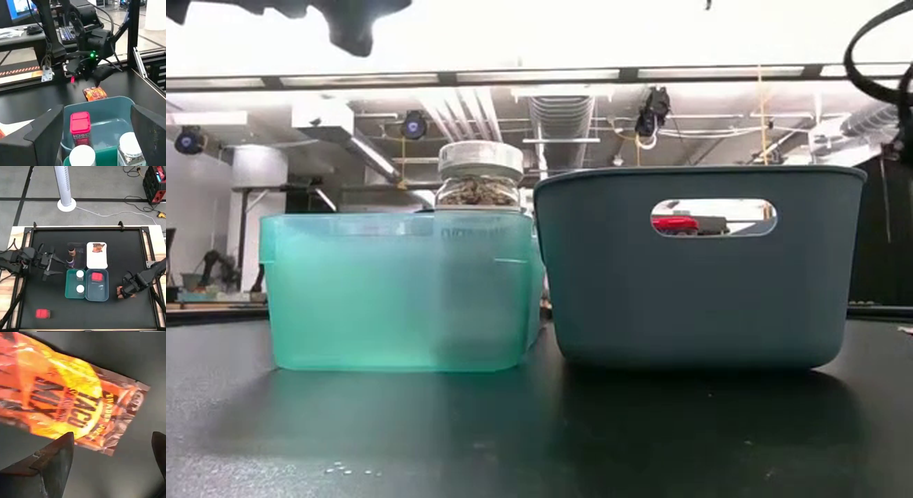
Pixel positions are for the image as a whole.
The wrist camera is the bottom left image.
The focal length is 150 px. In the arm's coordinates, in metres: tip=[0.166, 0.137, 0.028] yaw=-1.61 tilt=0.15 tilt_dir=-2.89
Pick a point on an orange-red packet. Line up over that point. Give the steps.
Orange-red packet: pixel (48, 401)
Where the gripper would land: (112, 414)
Gap right in the image ≈ -0.057 m
Gap up in the image ≈ 0.014 m
Image right, in the arm's axes = (cos(yaw), sin(yaw)) = (cos(-1.61), sin(-1.61)) = (-0.039, -0.999)
Image up, in the arm's axes = (-sin(yaw), cos(yaw)) = (0.999, -0.039)
Move = gap right · image right + gap up · image up = -0.057 · (-0.039, -0.999) + 0.014 · (0.999, -0.039) = (0.016, 0.056) m
New position = tip + move = (0.166, 0.137) + (0.016, 0.056) = (0.182, 0.193) m
Length of the move = √(0.016² + 0.056²) = 0.058 m
Lined up before the move (within 0.02 m)? 0.058 ≥ 0.02, so no
